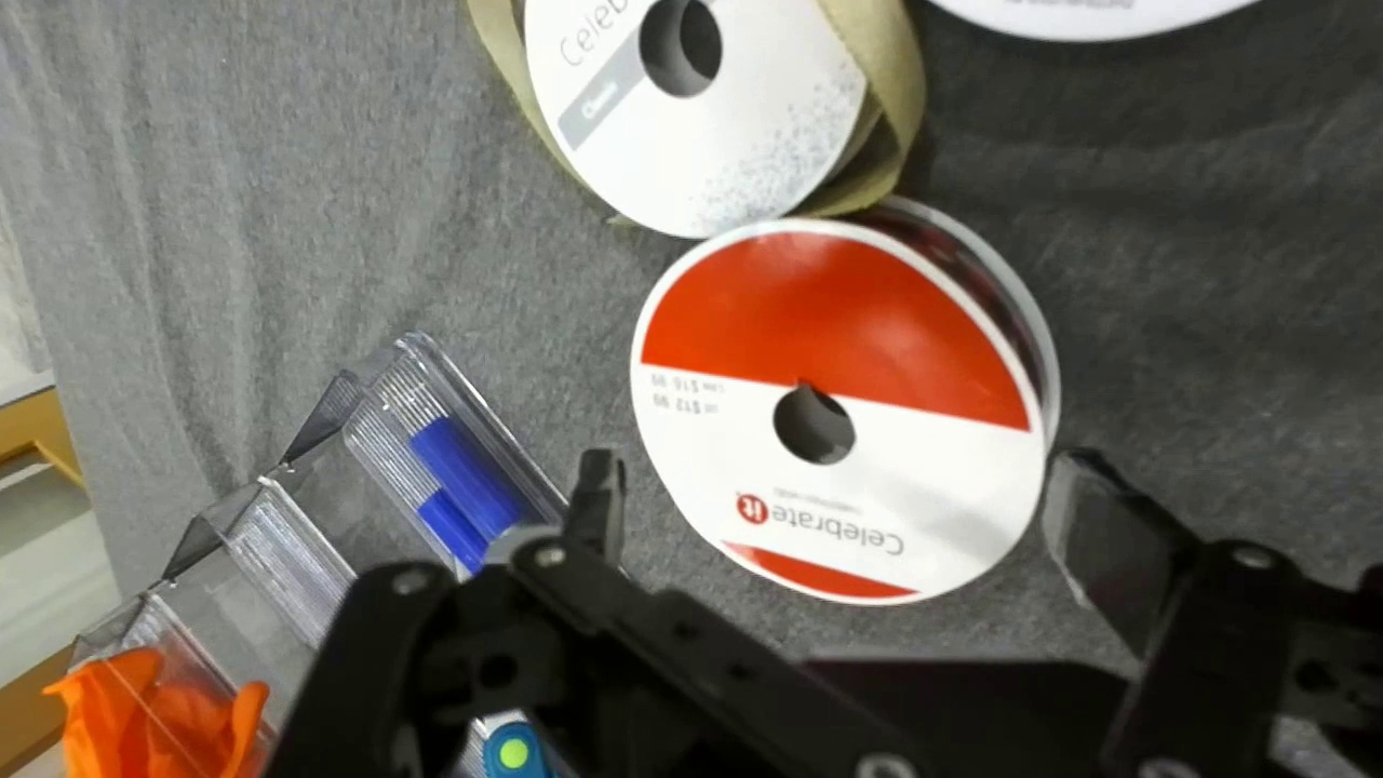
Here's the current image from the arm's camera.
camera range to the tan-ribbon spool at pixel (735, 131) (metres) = 0.167
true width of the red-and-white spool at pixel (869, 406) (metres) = 0.098
